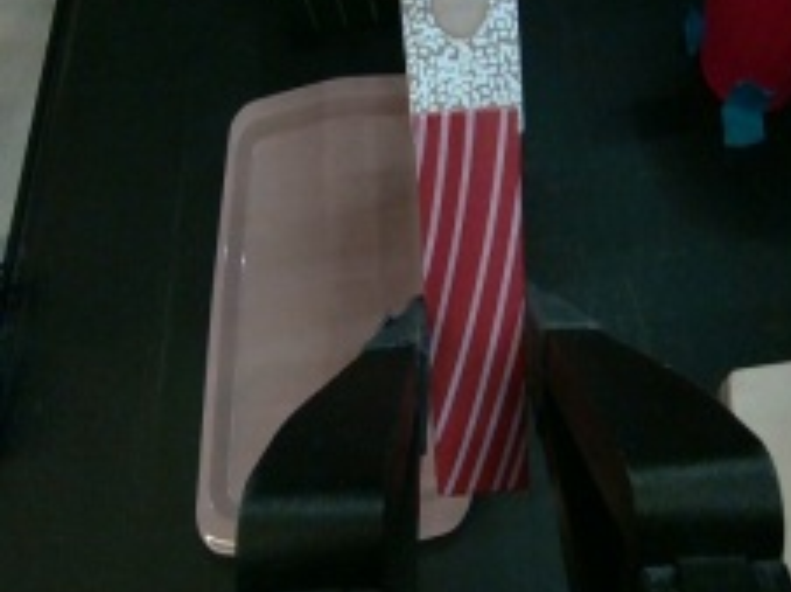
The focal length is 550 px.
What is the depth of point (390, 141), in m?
0.34
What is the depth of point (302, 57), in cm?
36.9
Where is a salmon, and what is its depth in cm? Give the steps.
Position in the image: (467, 194)
Endpoints: (422, 179), (520, 174)
Apparent span = √((520 − 422)² + (179 − 174)²) = 98 px
Real span ≈ 2.1 cm
Distance = focal length × real span ÷ apparent span = 550 × 2.1 ÷ 98 = 11.8 cm
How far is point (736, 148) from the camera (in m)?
0.32
